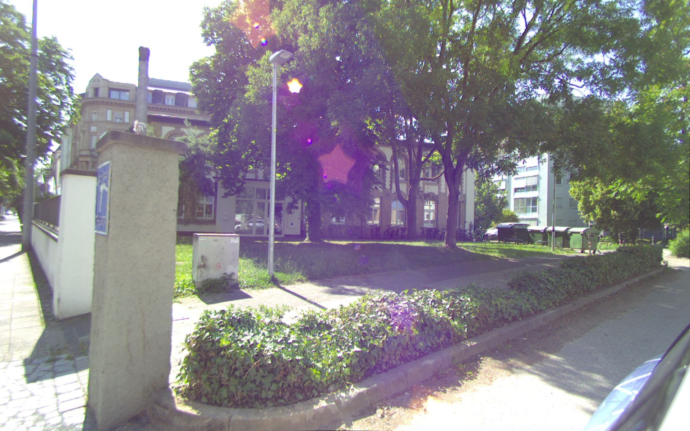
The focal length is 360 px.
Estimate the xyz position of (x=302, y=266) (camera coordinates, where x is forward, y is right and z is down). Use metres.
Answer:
(8.95, -0.94, 1.33)

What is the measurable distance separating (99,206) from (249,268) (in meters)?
38.3

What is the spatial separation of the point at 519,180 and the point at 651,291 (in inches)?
2024

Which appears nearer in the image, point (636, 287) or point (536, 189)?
point (636, 287)

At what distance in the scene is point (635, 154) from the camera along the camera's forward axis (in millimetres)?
10149

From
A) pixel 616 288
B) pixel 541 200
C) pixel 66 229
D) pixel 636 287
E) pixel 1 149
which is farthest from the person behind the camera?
pixel 541 200

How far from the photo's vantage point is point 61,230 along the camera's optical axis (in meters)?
23.6

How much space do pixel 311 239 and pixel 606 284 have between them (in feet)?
44.5

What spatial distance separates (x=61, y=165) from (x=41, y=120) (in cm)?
5905

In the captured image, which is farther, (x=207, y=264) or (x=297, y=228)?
(x=297, y=228)

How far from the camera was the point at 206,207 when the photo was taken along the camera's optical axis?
83.4 feet

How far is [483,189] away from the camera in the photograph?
4460 centimetres

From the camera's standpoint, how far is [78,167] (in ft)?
154

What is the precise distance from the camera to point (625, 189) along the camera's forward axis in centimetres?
2203

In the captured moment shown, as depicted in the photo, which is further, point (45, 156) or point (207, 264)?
point (45, 156)

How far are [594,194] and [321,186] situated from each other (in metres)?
33.8

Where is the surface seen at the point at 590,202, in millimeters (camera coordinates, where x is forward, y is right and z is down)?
(36696, 25712, -873)

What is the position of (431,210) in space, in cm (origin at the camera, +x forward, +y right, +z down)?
(2972, 759, -10)

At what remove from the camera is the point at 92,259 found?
343 inches

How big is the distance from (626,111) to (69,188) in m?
71.6

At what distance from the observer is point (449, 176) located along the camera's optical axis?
46.7 ft

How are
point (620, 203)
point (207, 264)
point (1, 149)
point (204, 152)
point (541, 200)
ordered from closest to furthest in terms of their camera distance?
point (207, 264) < point (204, 152) < point (1, 149) < point (620, 203) < point (541, 200)

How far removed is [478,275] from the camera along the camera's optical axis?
8.89m
